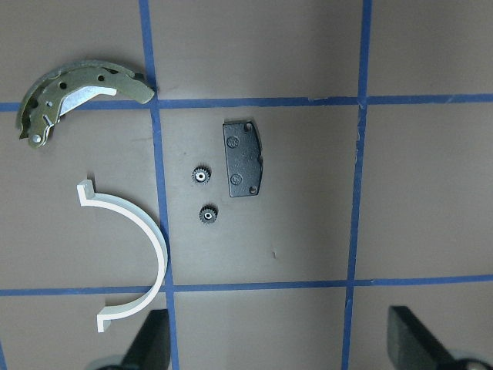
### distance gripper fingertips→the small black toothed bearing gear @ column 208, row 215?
Around 0.288 m

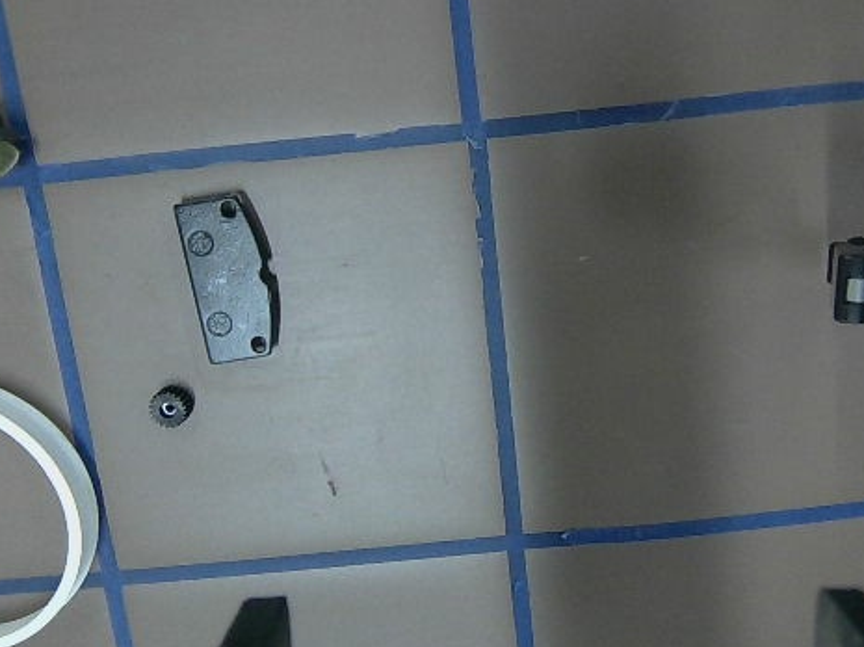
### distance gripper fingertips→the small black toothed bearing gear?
Around 0.368 m

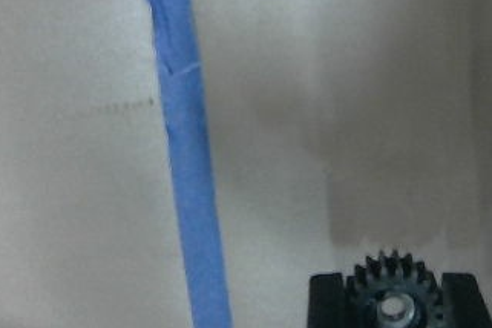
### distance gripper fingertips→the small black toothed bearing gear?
Around 0.009 m

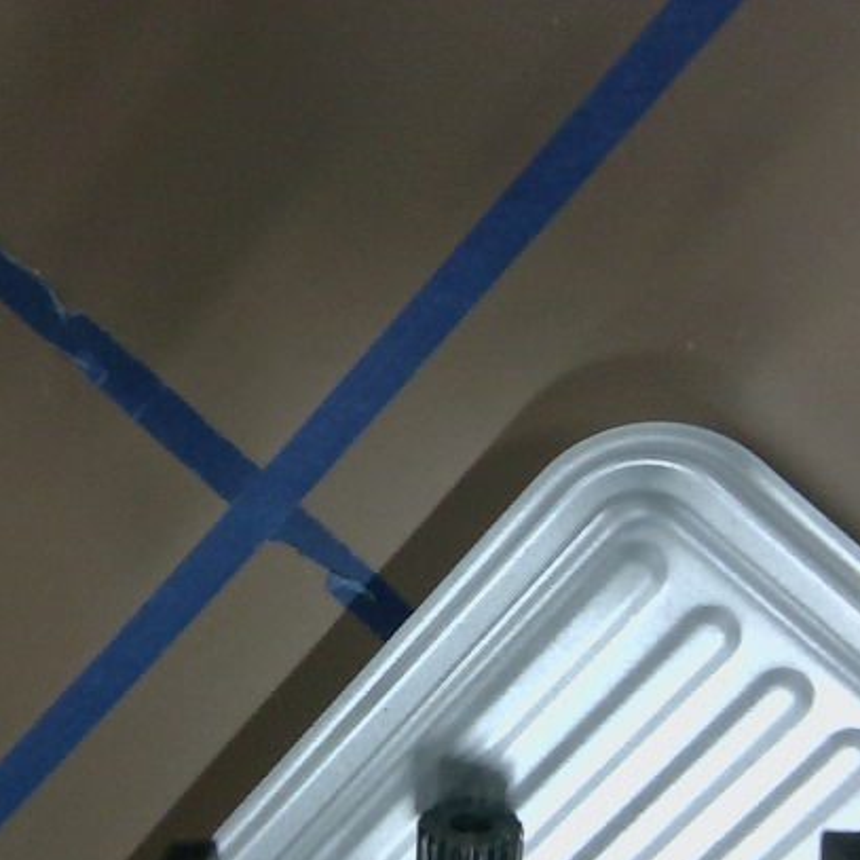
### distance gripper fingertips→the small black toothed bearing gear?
Around 0.039 m

